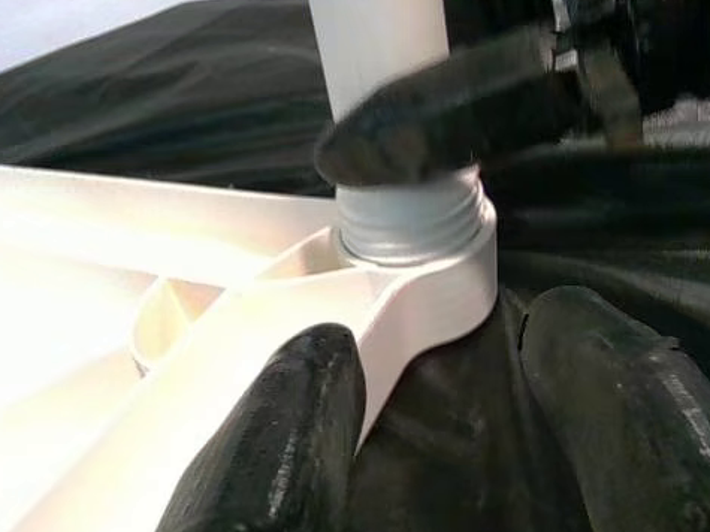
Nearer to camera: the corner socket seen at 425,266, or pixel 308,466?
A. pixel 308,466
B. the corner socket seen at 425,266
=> A. pixel 308,466
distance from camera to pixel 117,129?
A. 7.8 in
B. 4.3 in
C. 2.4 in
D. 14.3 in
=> D. 14.3 in
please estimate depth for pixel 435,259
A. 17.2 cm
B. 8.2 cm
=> A. 17.2 cm
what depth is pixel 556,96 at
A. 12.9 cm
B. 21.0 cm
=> A. 12.9 cm
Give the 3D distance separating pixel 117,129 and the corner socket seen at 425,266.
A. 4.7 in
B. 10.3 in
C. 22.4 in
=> B. 10.3 in
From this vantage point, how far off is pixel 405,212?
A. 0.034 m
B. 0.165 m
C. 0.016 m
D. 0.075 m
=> B. 0.165 m
